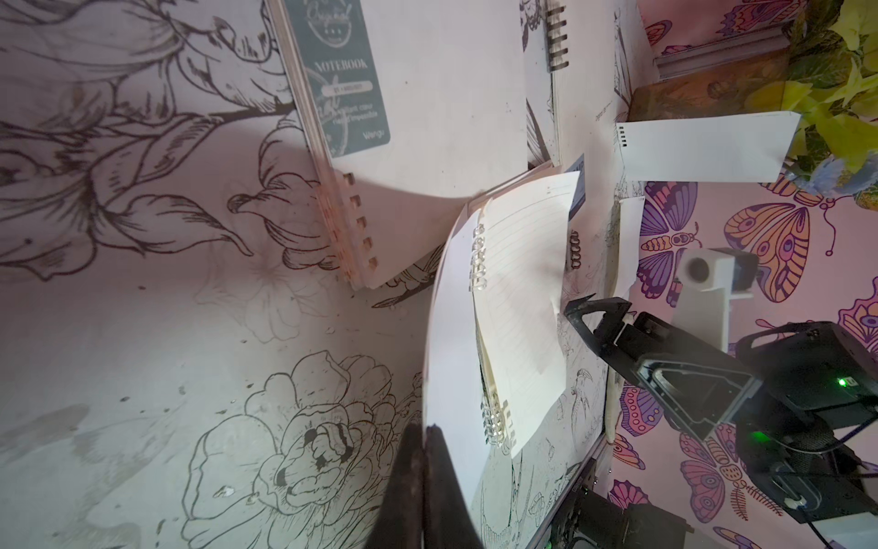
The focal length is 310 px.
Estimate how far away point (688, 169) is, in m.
0.46
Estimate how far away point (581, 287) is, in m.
0.42
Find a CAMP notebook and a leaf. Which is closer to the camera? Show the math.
CAMP notebook: pixel (407, 77), depth ~ 15.2 cm
Leaf: pixel (166, 223), depth ~ 10.1 cm
Depths: 10.1 < 15.2
Answer: leaf
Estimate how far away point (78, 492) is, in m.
0.09
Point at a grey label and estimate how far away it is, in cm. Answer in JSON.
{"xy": [327, 24], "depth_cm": 12.3}
